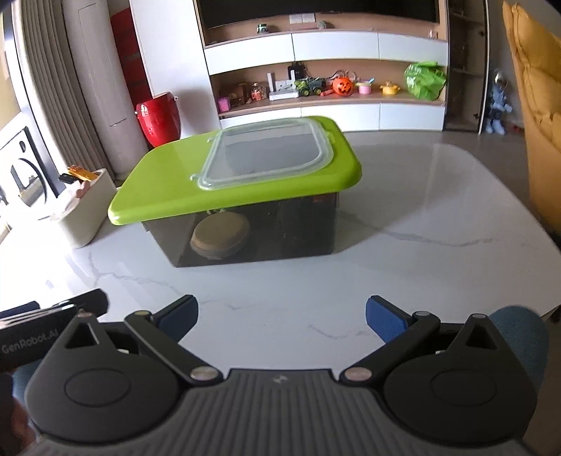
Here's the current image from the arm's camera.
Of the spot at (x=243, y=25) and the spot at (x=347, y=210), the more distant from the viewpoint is the spot at (x=243, y=25).
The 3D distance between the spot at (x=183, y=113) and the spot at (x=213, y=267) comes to 160 cm.
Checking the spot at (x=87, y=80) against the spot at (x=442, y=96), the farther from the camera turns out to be the spot at (x=442, y=96).
